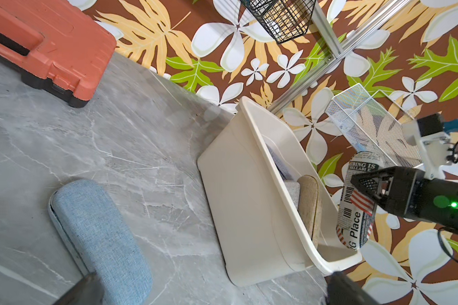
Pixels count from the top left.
[request] How far left/right must the TCP travel to sit in line with the pale blue fabric-covered oblong case at pixel x=100, y=244?
[reply] 12.8 centimetres left
[request] How much does the wrist need to advance for the fingertips to be even with the pale blue fabric-covered oblong case at pixel x=100, y=244?
[reply] 12.7 centimetres
